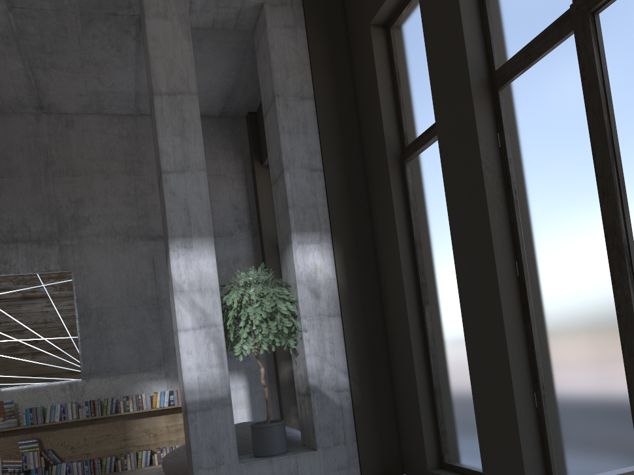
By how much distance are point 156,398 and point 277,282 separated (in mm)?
3292

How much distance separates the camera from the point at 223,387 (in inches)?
197

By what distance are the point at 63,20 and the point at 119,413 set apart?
4.75 metres

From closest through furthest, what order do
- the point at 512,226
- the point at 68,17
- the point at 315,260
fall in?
1. the point at 512,226
2. the point at 315,260
3. the point at 68,17

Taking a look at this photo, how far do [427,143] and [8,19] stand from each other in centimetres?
463

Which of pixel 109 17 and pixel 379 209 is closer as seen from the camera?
pixel 379 209

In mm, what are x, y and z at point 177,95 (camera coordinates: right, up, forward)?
(-1284, 1284, 5518)

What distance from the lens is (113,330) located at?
8.01 m

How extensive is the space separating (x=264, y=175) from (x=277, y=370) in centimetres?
300

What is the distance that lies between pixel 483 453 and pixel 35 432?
6087 millimetres

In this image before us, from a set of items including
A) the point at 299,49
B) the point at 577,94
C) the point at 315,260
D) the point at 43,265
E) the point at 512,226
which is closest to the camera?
the point at 577,94

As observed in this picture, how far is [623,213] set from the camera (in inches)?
124

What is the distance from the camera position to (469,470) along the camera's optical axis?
4.49 metres

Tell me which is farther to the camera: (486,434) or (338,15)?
(338,15)

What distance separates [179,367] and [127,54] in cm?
411

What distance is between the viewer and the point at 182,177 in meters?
5.34

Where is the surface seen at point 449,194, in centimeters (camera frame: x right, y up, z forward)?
(101, 32, 447)

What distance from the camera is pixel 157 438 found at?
25.6 feet

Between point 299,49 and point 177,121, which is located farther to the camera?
point 299,49

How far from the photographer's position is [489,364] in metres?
4.01

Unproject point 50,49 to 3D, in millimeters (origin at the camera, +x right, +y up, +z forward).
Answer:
(-3080, 2138, 7018)

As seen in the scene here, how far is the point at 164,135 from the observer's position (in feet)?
17.7

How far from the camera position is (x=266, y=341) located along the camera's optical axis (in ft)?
16.9
